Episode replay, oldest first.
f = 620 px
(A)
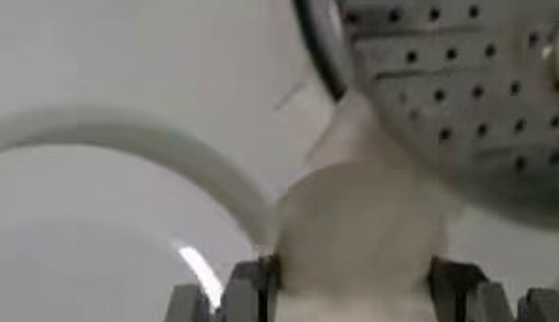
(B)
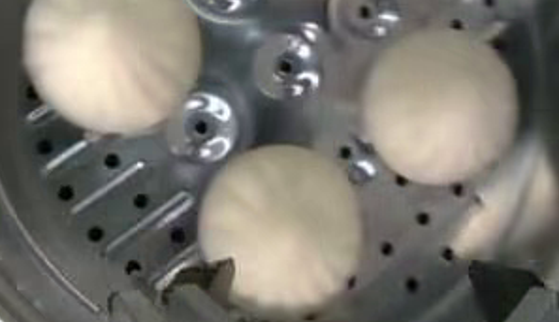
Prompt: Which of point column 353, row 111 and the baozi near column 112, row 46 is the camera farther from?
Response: point column 353, row 111

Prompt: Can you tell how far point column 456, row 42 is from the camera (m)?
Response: 0.278

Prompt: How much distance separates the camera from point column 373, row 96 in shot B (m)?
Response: 0.286

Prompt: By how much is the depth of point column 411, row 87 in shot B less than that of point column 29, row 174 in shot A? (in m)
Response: 0.168

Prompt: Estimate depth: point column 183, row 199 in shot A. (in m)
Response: 0.460

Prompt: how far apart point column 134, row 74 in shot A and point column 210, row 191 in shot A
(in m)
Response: 0.105

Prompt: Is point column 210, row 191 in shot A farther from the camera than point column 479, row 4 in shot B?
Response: yes

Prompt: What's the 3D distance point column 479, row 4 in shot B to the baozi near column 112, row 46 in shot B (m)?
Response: 0.189

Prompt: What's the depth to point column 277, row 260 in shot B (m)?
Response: 0.265

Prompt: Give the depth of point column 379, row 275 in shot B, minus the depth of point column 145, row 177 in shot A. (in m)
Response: -0.145

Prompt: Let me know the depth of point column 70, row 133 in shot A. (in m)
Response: 0.460

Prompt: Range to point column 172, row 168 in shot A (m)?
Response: 0.477

